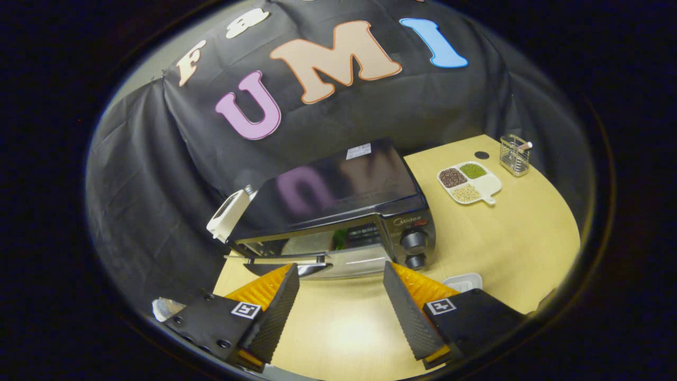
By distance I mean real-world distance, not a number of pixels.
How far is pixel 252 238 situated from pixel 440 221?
375mm

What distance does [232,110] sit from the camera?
1.731ft

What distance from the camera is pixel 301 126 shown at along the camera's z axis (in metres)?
0.591

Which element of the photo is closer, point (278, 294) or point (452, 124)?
point (278, 294)

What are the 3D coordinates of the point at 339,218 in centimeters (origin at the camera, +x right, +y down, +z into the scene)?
(-0.3, 2.7, 19.7)

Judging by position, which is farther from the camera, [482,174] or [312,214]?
[482,174]

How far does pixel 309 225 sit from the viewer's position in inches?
8.20

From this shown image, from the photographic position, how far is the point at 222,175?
776 millimetres

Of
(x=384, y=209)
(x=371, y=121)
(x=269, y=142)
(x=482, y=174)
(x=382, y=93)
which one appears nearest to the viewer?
(x=384, y=209)

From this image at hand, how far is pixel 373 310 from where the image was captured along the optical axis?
0.814 feet

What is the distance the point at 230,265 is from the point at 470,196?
802 millimetres

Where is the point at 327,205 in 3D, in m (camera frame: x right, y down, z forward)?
(-0.020, 0.011, 0.227)

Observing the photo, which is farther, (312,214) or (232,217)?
(232,217)

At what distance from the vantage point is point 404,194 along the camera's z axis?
0.184 meters

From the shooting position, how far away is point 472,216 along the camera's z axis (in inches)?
12.09

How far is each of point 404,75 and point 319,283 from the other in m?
0.739

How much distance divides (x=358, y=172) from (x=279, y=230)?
0.152 m

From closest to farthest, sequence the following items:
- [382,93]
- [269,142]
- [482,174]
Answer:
1. [482,174]
2. [382,93]
3. [269,142]

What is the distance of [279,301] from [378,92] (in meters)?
0.643

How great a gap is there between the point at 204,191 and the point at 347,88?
897mm

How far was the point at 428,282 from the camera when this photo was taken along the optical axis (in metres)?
0.094

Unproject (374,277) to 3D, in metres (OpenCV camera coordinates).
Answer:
(0.063, 0.180, 0.304)

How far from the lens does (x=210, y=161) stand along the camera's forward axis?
0.705 metres
